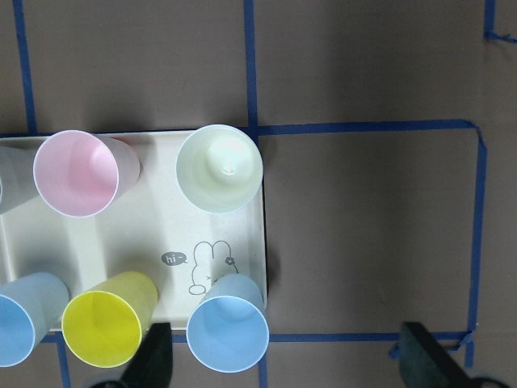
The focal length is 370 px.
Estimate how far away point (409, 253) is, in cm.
40.9
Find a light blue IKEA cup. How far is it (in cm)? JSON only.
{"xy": [35, 299], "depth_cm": 37.7}
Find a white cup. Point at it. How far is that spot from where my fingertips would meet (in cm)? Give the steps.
Where the fingertips would meet: pixel (289, 329), depth ≈ 16.0 cm
White cup: pixel (220, 170), depth ≈ 40.1 cm
Forward = object depth - fingertip depth = 40.1 - 16.0 = 24.1 cm
Right of the fingertips ≈ -5.7 cm
Down from the fingertips ≈ -8.4 cm
Distance = √(forward² + right² + down²) = √(24.1² + (-5.7)² + (-8.4)²) = 26.2 cm
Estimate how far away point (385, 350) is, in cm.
43.0
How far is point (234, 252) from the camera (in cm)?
41.7
